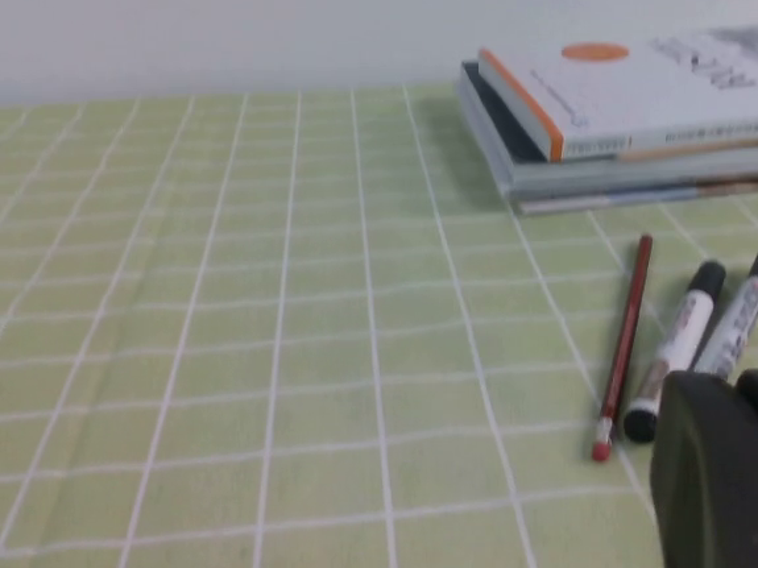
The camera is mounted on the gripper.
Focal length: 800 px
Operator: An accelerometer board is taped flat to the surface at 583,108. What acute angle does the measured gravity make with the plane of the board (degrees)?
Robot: Roughly 89°.
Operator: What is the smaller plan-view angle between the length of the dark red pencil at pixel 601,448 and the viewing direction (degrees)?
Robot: Roughly 24°.
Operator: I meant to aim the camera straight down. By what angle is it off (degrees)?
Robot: Roughly 58°.
